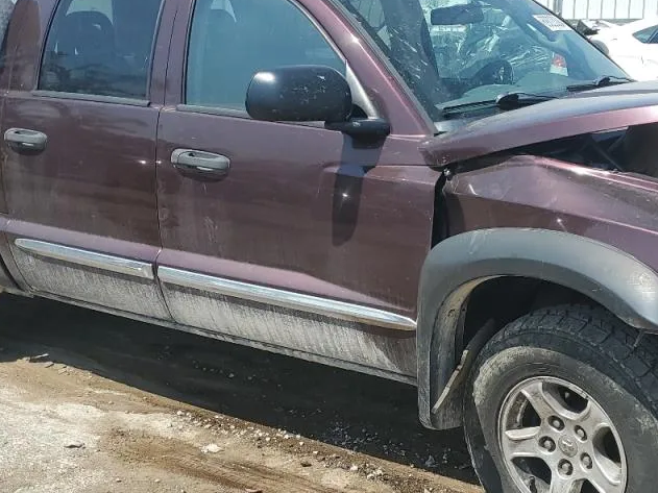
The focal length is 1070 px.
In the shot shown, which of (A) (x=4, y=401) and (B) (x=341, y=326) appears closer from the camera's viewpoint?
(B) (x=341, y=326)

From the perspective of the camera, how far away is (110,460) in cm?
438

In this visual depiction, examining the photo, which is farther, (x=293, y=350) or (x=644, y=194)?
(x=293, y=350)

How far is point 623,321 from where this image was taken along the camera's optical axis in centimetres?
315

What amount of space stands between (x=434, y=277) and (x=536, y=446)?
0.64 metres

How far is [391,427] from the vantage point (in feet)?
15.2

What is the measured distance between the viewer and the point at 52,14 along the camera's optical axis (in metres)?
4.80

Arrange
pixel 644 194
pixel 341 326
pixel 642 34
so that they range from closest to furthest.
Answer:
pixel 644 194 → pixel 341 326 → pixel 642 34

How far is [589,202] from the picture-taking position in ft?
10.4

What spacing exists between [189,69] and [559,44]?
60.6 inches

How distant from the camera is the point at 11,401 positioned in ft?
16.6

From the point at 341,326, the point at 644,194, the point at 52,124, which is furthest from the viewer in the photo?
the point at 52,124

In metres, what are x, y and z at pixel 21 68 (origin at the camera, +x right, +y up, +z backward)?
(-1.37, 0.79, -4.85)

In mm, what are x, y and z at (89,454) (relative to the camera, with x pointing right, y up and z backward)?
(-982, -857, -4435)

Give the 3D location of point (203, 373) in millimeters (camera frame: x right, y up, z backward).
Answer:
(-622, -636, -5367)

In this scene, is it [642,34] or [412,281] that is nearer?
[412,281]

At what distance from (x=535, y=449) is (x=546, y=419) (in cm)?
12

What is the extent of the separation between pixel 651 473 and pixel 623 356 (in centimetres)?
35

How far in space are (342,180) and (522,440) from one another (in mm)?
1080

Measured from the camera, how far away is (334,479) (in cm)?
414

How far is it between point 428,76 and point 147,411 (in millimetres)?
2104

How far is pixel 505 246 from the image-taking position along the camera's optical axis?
129 inches

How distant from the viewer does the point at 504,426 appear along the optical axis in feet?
11.4
